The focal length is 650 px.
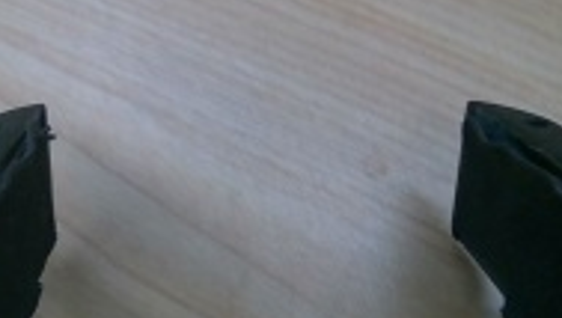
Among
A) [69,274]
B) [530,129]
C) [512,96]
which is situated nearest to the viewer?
[530,129]

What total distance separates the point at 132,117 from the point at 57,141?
0.01 metres

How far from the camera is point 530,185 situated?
0.257 feet

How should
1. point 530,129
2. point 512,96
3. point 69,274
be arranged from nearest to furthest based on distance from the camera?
point 530,129 < point 69,274 < point 512,96

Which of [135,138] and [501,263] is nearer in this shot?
[501,263]

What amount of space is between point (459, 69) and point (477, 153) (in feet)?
0.15

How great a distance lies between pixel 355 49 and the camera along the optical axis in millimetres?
129

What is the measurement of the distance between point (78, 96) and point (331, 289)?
58 mm

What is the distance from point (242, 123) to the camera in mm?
120

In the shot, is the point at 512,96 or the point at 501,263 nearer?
the point at 501,263

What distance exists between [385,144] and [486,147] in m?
0.04

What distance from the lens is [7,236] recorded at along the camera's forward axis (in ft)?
0.23

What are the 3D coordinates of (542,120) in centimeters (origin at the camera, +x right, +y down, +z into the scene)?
(3.3, -0.5, 8.8)

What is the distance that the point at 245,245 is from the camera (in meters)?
0.11

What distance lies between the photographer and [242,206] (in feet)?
0.37

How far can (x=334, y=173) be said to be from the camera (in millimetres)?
118

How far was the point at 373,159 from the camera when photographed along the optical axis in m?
0.12

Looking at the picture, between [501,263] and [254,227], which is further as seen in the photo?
[254,227]

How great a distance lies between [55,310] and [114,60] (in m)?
0.05

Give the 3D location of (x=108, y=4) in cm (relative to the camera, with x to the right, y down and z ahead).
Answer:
(-3.6, -3.2, 13.0)

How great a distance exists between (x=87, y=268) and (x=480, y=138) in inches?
2.54

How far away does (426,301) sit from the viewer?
0.11m

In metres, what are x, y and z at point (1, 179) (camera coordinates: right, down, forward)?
(-0.032, 0.002, 0.070)
